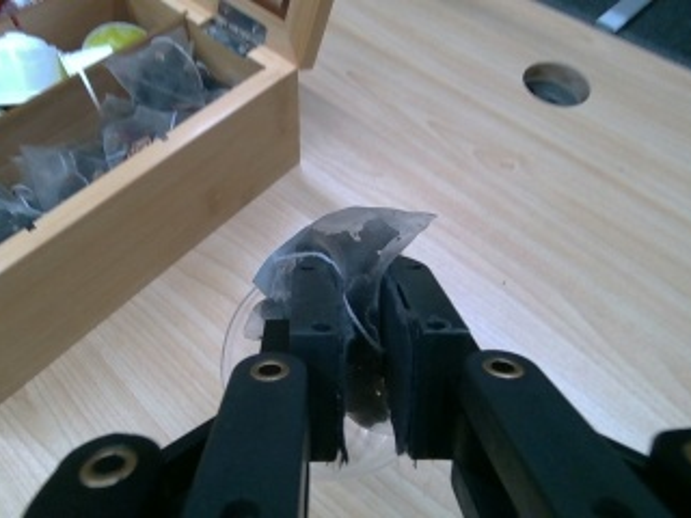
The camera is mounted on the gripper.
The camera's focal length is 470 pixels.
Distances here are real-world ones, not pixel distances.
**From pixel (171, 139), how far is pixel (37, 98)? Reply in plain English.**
approx 0.076m

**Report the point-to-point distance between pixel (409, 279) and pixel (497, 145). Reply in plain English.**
My estimate is 0.265m.

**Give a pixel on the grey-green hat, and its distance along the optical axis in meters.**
I don't see the grey-green hat anywhere in the frame.

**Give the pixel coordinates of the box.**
(91, 253)

